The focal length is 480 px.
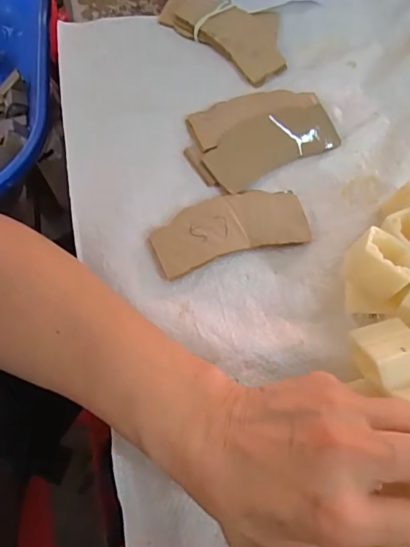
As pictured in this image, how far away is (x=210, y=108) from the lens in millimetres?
394

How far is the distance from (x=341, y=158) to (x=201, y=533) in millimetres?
280

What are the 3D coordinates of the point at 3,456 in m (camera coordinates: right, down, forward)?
(-0.153, 0.138, 0.392)

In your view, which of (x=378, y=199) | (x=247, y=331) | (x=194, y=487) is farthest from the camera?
(x=378, y=199)

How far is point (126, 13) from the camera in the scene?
450mm

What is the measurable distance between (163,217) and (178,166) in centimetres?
5.3

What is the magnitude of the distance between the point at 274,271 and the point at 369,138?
0.151 m

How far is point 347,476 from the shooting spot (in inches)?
7.55

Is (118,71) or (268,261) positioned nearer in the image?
(268,261)

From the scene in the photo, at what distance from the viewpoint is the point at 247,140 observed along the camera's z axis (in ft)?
1.230

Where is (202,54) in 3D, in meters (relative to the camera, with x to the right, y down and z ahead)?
(-0.002, -0.206, 0.435)

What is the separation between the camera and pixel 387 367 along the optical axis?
0.244 meters

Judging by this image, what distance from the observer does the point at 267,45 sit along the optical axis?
424 mm

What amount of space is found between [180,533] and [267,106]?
1.022 feet

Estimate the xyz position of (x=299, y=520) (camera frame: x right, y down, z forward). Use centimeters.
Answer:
(3.8, 9.5, 19.5)

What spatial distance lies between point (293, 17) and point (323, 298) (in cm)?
29.4

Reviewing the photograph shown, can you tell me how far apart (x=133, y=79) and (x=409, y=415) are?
35.4cm

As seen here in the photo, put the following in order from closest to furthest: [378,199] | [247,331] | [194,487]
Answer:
[194,487] → [247,331] → [378,199]

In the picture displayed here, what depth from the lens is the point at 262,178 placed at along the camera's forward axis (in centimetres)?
36.9

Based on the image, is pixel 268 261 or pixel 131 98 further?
pixel 131 98

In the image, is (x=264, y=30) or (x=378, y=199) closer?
(x=378, y=199)

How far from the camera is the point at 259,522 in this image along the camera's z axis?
0.685ft

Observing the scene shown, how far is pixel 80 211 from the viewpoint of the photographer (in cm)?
36.2
